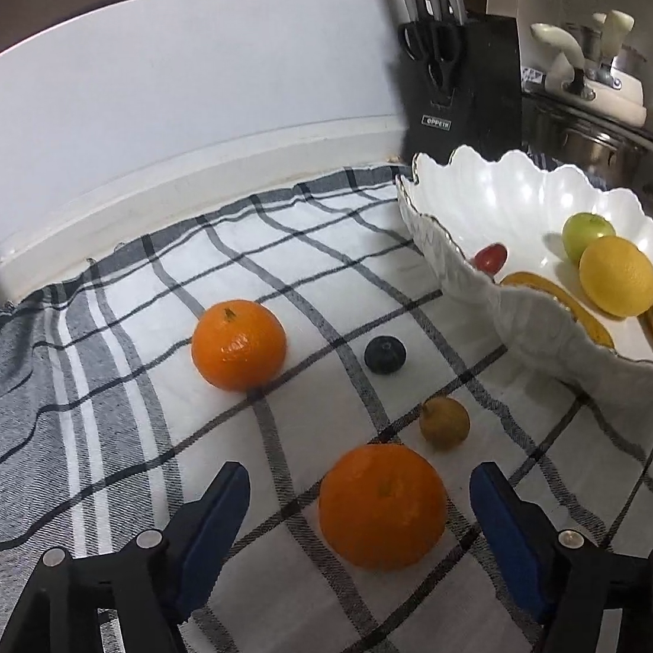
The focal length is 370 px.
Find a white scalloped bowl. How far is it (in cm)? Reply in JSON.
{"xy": [470, 202], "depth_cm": 26.7}
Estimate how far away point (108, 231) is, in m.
0.276
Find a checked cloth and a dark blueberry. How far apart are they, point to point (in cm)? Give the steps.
Checked cloth: pixel (92, 427), depth: about 15.9 cm
Dark blueberry: pixel (385, 355), depth: about 18.4 cm
Gap in the image plane: about 16.4 cm
Depth gap = 18.4 - 15.9 = 2.5 cm
Straight-line distance = sqrt(gap in the image plane^2 + depth gap^2) = sqrt(16.4^2 + 2.5^2) = 16.6 cm
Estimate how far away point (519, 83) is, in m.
0.319
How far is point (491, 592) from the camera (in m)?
0.117
